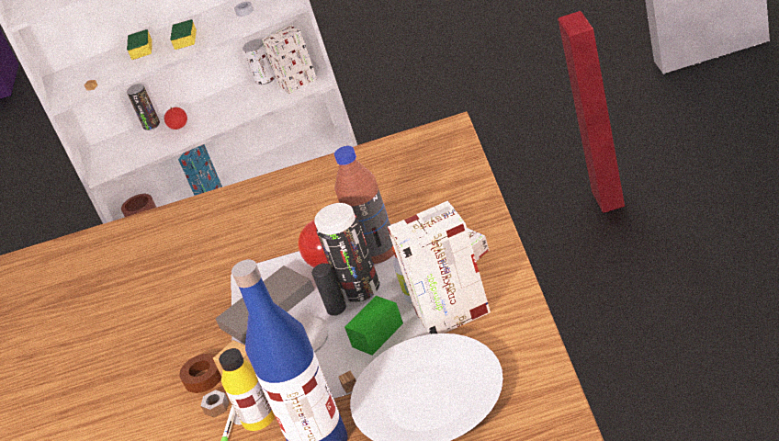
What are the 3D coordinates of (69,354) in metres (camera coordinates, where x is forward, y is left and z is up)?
(1.807, 0.496, -0.207)

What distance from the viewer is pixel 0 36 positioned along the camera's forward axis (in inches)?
182.02

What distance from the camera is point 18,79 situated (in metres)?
4.641

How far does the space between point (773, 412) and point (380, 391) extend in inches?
45.25

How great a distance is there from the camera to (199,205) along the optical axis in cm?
204.9

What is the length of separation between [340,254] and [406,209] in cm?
24.4

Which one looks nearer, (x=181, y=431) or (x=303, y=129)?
(x=181, y=431)

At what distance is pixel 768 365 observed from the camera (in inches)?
97.24

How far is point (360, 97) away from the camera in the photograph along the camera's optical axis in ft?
12.520

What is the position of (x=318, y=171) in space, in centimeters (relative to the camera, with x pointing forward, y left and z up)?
(203.6, 12.4, 8.6)

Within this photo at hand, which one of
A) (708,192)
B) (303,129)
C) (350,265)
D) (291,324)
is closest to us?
(291,324)

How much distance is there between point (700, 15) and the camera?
3361 mm

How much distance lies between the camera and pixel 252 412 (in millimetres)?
1545

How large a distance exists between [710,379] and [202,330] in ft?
3.974

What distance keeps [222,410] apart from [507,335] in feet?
1.327

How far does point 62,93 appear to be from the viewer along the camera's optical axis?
319.1 centimetres

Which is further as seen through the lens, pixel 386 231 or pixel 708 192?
pixel 708 192
